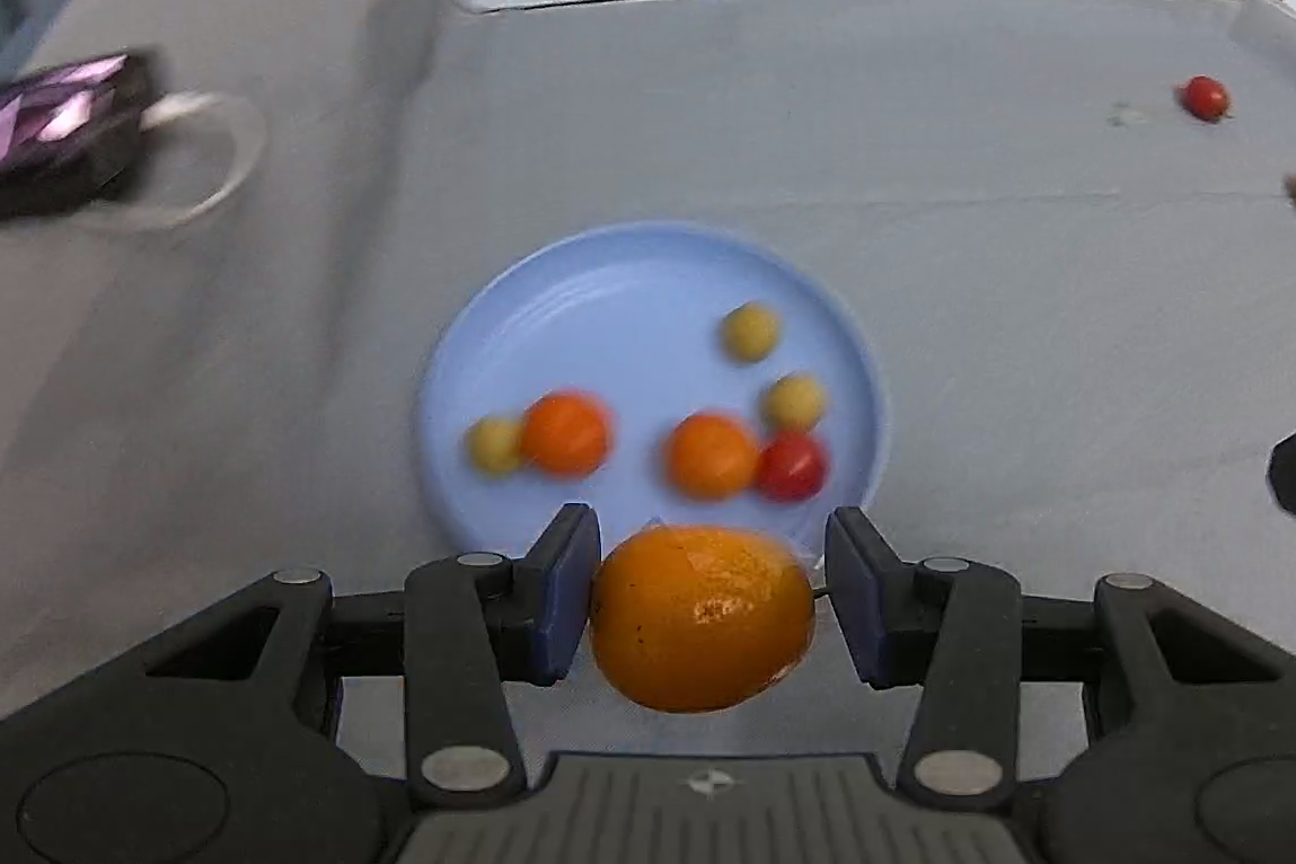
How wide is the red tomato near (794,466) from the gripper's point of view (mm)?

roughly 28 mm

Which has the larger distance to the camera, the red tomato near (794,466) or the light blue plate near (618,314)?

the light blue plate

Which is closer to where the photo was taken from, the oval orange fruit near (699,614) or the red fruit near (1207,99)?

the oval orange fruit

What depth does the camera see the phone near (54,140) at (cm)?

roughly 24 cm

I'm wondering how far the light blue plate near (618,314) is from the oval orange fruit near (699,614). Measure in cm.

roughly 29 cm

